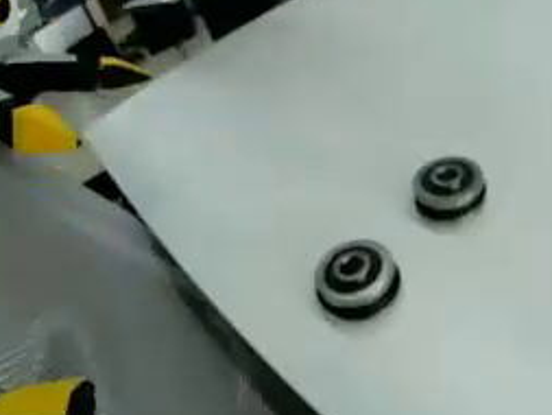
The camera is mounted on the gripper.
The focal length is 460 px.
### What's the minimum gripper opening that fits around the small metal wheel at (356,274)?
That'd be about 1.6 inches.

### What's the distance from my viewpoint to the small metal wheel at (356,274)?
Roughly 9.1 inches from the viewpoint.

